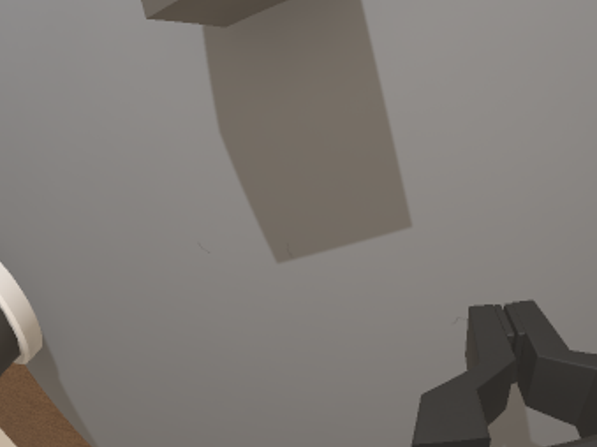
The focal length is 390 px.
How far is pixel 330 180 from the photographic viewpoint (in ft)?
0.463

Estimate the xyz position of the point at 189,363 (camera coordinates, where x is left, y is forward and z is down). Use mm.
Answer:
(64, 205, 78)

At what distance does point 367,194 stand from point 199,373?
144 mm

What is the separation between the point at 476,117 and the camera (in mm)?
119

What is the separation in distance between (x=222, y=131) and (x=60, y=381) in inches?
10.61

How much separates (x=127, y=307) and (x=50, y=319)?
0.293 ft

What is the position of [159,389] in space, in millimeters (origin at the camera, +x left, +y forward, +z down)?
(94, 226, 106)

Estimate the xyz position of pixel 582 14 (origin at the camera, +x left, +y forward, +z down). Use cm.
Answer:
(-9.5, 9.3, -7.3)

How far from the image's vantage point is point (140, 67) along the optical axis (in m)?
0.141

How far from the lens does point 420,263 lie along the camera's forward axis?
0.482 ft

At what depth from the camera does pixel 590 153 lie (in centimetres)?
11.2

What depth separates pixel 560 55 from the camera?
10.1cm

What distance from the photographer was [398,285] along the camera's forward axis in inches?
6.04

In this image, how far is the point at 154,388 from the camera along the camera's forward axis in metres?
0.227

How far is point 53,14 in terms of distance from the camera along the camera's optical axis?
141mm
